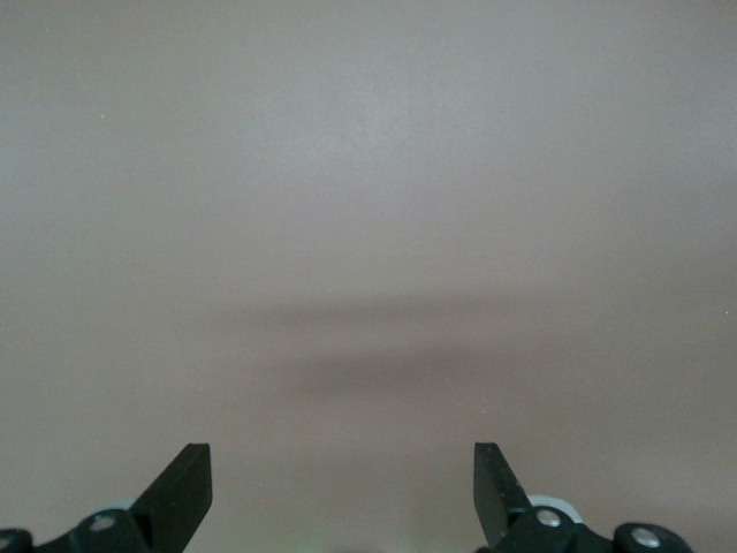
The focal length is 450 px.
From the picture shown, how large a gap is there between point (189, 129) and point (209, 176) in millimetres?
61

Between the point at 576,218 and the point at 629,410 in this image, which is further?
the point at 629,410

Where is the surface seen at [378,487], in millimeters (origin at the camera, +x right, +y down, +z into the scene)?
(9, 299, 644)

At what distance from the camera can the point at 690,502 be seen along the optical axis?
2.110ft

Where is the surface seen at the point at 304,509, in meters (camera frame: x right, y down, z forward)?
(-0.099, 0.335, 0.652)

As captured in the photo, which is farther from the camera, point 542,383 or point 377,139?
point 542,383

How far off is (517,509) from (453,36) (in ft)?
1.782

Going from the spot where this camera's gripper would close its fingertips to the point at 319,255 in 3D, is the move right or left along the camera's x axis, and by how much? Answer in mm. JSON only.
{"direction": "left", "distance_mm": 58}

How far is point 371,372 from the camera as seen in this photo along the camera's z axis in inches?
23.98

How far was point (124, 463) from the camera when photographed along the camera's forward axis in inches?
25.20

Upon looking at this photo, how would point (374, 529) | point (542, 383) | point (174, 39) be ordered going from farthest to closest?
point (374, 529)
point (542, 383)
point (174, 39)

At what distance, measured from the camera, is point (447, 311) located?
591 millimetres

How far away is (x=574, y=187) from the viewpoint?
0.558 metres

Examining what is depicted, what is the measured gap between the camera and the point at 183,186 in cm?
56.3

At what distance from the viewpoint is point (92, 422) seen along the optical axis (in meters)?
0.628

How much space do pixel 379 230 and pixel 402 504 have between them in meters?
0.399

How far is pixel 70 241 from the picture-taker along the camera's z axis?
577mm

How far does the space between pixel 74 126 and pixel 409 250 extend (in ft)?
1.462

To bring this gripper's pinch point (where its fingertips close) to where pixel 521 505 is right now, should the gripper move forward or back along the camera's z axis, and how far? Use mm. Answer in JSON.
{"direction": "back", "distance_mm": 51}

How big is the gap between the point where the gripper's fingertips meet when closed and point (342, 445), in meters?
0.498

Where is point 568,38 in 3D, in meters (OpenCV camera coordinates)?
(0.232, -0.288, 0.524)

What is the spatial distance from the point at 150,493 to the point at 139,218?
53.2cm

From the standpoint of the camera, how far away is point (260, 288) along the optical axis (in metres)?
0.588

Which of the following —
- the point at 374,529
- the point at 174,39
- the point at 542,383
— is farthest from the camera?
the point at 374,529

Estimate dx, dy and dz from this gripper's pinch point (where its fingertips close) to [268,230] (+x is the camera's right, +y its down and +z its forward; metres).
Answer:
(-0.122, -0.127, 0.408)

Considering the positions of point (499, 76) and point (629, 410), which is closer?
point (499, 76)

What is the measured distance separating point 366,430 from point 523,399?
222mm
